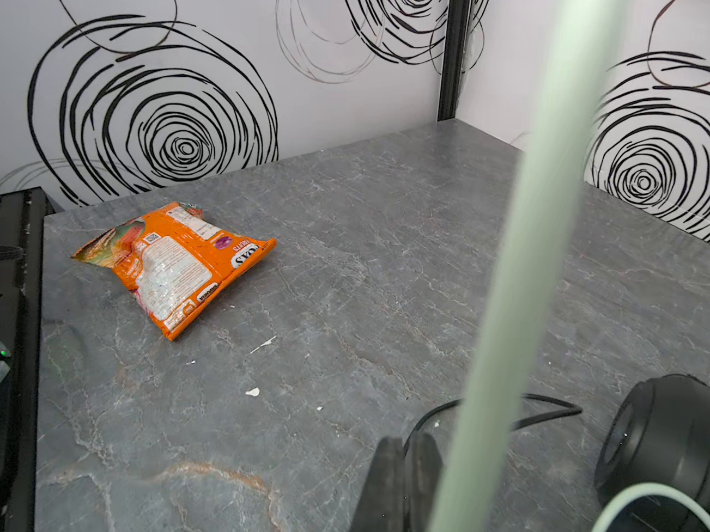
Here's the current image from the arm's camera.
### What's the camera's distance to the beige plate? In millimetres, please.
Not in view.

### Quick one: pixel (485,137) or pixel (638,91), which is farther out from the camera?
Pixel (485,137).

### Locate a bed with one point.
Bed not visible.

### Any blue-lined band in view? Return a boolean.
False

